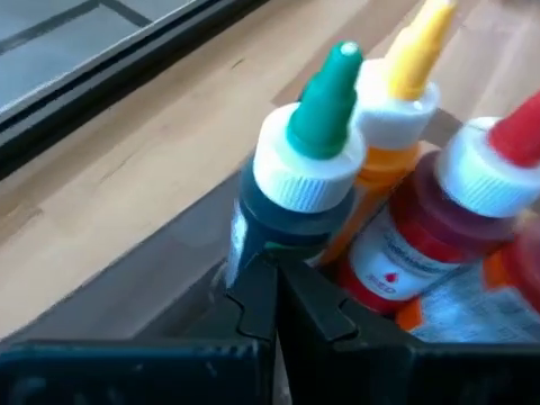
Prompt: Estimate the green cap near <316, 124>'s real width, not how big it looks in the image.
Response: 12 mm

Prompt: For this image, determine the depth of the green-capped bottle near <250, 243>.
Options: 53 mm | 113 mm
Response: 113 mm

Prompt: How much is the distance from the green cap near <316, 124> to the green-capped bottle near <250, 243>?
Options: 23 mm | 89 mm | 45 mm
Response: 45 mm

